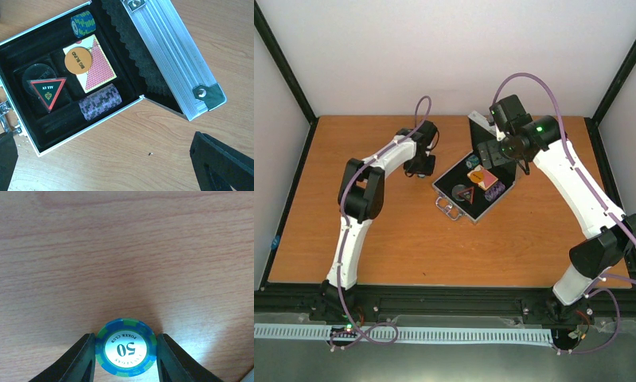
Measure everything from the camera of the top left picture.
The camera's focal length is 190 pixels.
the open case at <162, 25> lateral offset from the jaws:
4.0 cm right
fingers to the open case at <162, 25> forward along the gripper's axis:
6.4 cm
